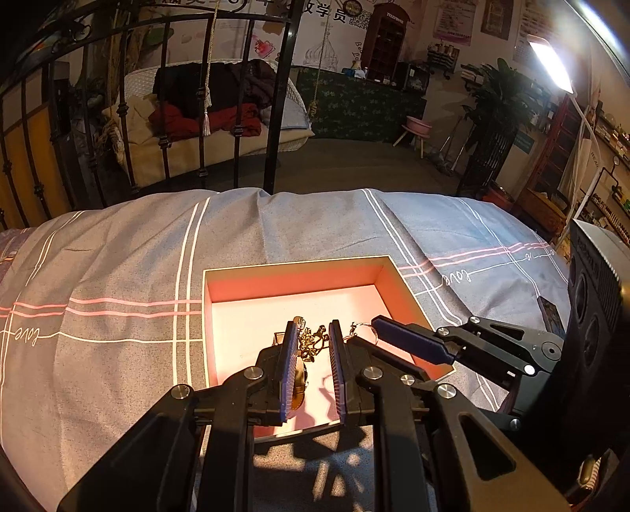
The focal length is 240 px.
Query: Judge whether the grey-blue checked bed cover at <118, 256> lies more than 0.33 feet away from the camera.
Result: Yes
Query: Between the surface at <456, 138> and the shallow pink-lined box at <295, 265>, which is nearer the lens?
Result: The shallow pink-lined box at <295, 265>
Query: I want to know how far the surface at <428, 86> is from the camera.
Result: Around 7.6 feet
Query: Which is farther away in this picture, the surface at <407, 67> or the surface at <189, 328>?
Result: The surface at <407, 67>
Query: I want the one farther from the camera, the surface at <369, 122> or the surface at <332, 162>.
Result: The surface at <369, 122>
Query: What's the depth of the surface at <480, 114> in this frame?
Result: Around 5.7 feet
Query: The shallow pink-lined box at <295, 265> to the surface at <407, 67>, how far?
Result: Around 10.8 feet
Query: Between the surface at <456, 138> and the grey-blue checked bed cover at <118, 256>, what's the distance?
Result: Around 10.5 feet
